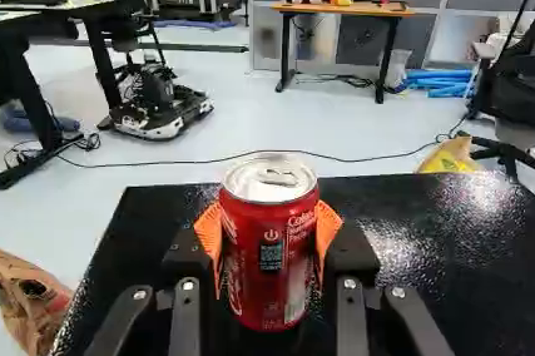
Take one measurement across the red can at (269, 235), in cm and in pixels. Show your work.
Real size ≈ 11.1 cm
Edge pixels: (269, 153), (269, 330)
Size in the image = 330 - 153 = 177 px
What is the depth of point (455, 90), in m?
2.573
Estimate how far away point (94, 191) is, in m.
1.538
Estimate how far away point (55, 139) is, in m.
1.757
